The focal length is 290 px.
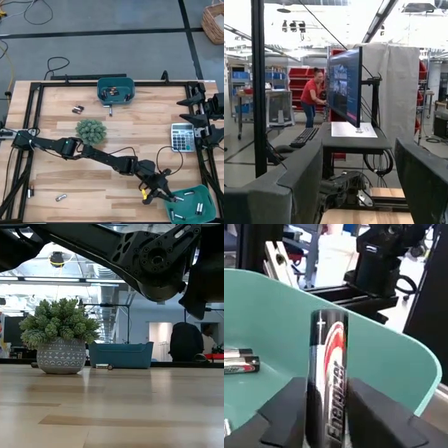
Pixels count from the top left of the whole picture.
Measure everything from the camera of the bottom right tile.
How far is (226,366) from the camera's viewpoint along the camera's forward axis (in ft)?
0.766

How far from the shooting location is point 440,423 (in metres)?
1.471

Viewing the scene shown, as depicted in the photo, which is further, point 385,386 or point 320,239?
point 320,239

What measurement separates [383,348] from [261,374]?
11.2 centimetres

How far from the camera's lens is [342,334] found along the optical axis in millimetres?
102

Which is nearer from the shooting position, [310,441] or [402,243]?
[310,441]

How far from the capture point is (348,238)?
7.759 feet

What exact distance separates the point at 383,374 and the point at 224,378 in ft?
0.430

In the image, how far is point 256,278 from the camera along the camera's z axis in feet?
0.822

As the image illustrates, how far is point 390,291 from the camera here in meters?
0.474

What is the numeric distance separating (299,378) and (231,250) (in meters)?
1.903

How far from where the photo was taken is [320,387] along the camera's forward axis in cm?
9.6

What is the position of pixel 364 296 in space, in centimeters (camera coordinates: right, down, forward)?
(4.4, -6.4, 47.3)

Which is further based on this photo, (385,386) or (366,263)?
(366,263)

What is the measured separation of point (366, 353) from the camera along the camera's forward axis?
0.708 feet

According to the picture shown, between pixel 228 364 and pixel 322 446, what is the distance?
169mm

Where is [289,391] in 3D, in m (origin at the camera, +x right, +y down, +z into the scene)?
(-0.014, 0.017, 0.087)
